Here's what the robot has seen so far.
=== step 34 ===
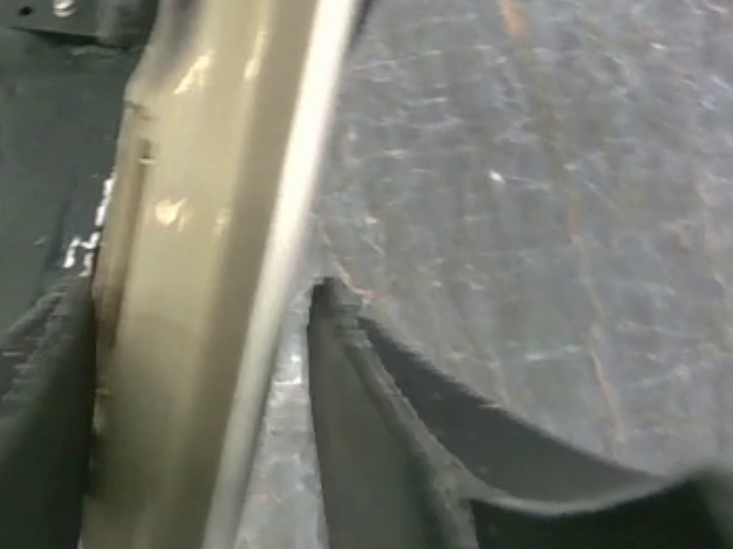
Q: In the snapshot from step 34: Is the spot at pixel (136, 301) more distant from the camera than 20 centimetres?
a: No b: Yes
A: a
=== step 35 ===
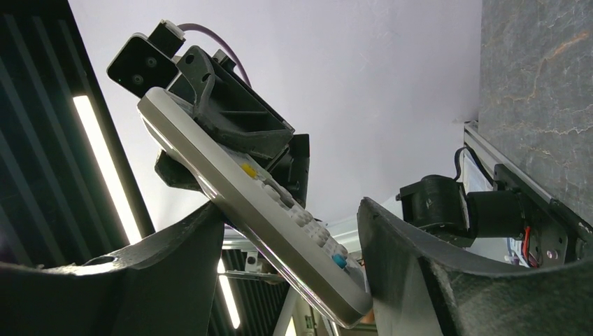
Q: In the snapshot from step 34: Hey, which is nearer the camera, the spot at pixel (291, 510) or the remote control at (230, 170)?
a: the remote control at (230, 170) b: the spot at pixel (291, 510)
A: a
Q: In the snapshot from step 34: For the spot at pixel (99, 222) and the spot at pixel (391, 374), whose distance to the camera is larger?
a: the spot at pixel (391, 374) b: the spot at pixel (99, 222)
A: b
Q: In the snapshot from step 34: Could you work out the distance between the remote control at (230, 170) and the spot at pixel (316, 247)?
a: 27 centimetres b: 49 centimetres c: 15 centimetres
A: a
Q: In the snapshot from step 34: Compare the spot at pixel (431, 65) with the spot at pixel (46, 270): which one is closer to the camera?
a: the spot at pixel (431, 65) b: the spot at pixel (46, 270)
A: b
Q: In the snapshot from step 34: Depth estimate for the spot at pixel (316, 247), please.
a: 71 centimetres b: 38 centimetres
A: b
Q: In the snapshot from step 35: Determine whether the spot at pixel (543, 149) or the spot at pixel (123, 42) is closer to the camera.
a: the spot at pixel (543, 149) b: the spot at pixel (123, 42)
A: a
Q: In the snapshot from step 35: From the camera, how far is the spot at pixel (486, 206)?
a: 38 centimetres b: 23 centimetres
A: a
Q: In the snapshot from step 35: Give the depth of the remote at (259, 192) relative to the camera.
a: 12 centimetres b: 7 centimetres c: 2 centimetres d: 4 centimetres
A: a
